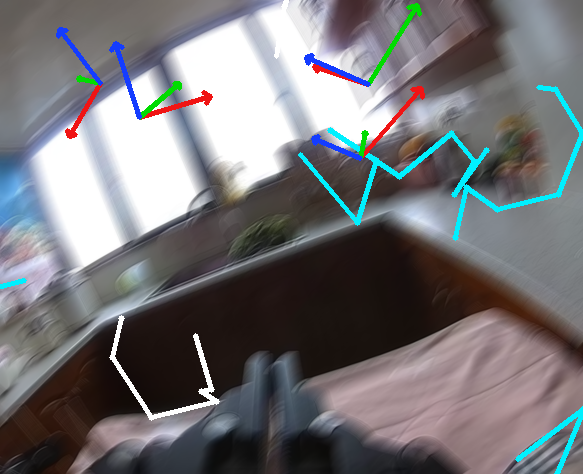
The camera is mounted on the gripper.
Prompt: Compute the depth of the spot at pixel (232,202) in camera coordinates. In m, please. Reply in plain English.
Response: I'd say 1.69 m.

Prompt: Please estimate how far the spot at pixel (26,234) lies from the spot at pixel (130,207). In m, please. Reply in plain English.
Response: Looks like 0.86 m.

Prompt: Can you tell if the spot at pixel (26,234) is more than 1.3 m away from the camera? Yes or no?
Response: yes

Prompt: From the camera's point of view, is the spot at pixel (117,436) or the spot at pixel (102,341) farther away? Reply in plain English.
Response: Farther: the spot at pixel (102,341)

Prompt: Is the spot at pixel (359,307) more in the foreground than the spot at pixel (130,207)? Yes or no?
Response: yes

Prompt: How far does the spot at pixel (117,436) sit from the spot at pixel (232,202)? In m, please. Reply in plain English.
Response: 1.39 m

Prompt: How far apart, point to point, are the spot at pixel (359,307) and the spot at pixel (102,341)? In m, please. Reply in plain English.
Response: roughly 1.23 m

